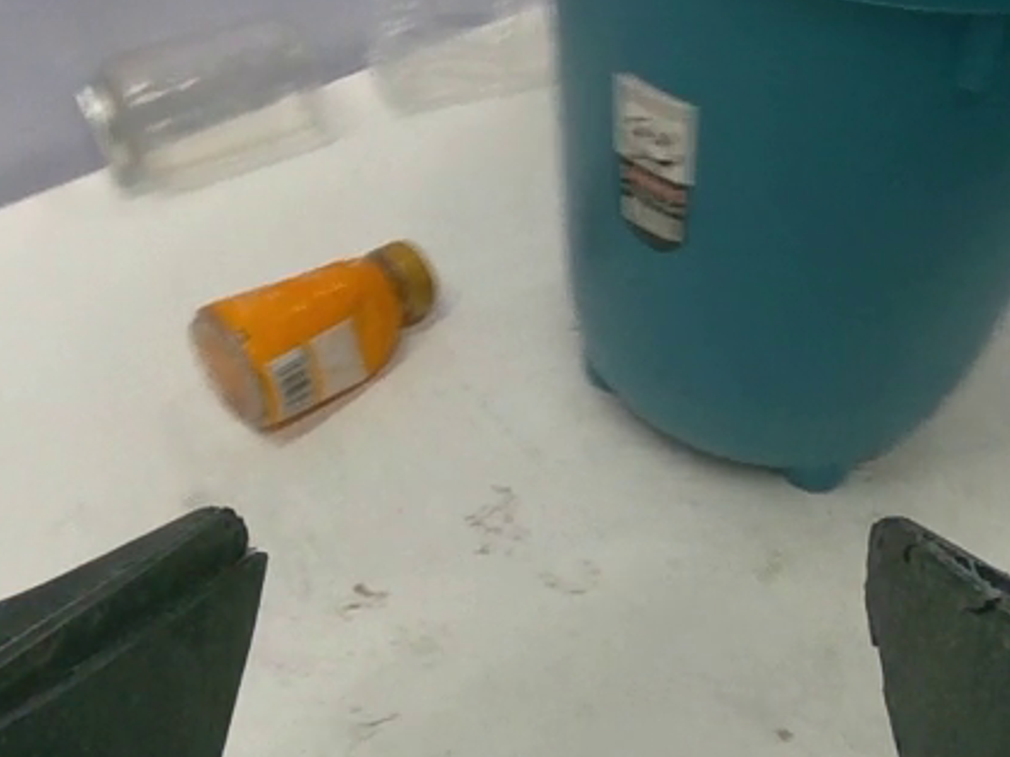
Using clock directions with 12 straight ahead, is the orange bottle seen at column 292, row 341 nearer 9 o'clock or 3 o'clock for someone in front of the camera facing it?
3 o'clock
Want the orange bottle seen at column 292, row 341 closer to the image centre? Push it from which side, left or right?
left
